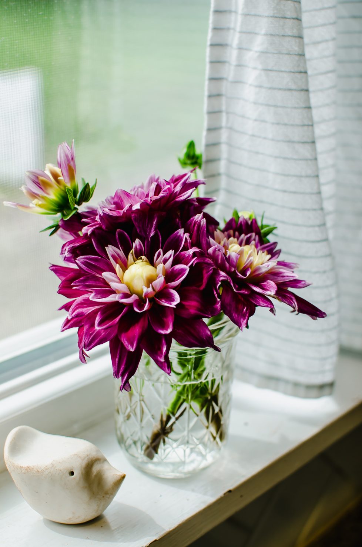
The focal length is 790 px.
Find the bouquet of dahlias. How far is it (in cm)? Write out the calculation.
Position in the image: (157, 268)
Edge pixels: (9, 203), (324, 316)
Span in the image = sqrt((324 - 9)**2 + (316 - 203)**2) = 335 px
Physical span ~ 19.7 cm
Depth = focal length * physical span / span in the image = 790 * 19.7 / 335 = 46.5 cm
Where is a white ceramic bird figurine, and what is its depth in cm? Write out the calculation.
Position in the image: (60, 474)
Edge pixels: (5, 444), (110, 502)
Span in the image = sqrt((110 - 5)**2 + (502 - 444)**2) = 120 px
Physical span ~ 7.7 cm
Depth = focal length * physical span / span in the image = 790 * 7.7 / 120 = 50.7 cm
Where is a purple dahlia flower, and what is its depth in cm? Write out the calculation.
Position in the image: (141, 300)
Edge pixels: (64, 308), (215, 290)
Span in the image = sqrt((215 - 64)**2 + (308 - 290)**2) = 152 px
Physical span ~ 8.6 cm
Depth = focal length * physical span / span in the image = 790 * 8.6 / 152 = 44.7 cm
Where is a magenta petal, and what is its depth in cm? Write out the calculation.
Position in the image: (123, 362)
Edge pixels: (116, 336), (128, 390)
Span in the image = sqrt((128 - 116)**2 + (390 - 336)**2) = 55 px
Physical span ~ 3.1 cm
Depth = focal length * physical span / span in the image = 790 * 3.1 / 55 = 44.5 cm
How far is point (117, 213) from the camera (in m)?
0.466
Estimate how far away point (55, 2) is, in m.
0.565
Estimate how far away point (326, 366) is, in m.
0.638
